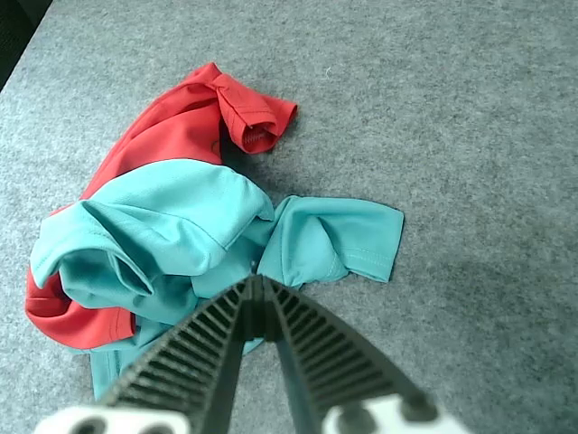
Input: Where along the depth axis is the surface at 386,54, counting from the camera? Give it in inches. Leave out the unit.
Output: 14.5
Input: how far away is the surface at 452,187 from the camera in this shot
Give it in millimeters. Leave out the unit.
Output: 310
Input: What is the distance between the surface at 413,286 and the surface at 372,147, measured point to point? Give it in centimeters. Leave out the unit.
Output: 11.8
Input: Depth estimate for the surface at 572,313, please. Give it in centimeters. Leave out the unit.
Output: 26.3
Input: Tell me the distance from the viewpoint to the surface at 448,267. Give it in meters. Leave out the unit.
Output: 0.289
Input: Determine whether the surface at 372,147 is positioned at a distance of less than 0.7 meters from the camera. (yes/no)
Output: Yes
